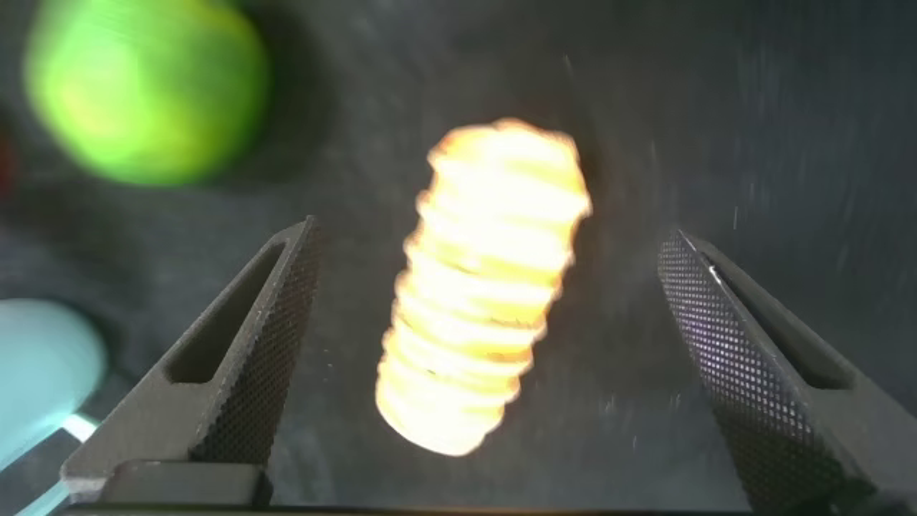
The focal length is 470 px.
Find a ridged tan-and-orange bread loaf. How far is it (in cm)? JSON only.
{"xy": [505, 205], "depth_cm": 16.2}
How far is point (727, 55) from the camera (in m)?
0.16
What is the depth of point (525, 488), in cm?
24.6
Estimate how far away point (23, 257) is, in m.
0.24
